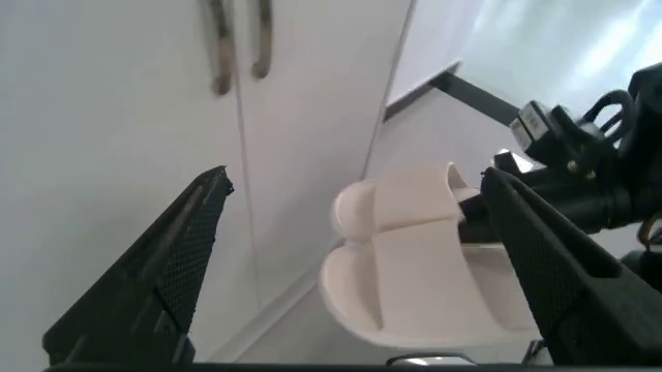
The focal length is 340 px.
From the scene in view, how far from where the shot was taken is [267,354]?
774 mm

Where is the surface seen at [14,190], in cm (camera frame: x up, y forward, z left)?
(0.1, 24.1, 22.5)

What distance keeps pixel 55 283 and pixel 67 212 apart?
78 mm

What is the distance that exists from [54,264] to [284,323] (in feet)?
1.967

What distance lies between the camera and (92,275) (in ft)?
1.094

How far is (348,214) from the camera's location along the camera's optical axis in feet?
1.185

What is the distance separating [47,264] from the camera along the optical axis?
29.0cm

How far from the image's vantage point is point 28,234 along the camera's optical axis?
0.867 feet

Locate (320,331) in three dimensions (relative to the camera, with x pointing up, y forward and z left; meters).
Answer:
(-0.339, 0.830, 0.026)

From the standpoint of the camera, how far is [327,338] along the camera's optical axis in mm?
821

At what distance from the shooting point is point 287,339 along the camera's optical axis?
80.5 cm

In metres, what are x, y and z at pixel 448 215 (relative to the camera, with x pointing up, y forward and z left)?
(-0.022, 0.323, -0.112)

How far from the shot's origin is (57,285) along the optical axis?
0.308 m

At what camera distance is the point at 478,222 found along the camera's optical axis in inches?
12.68
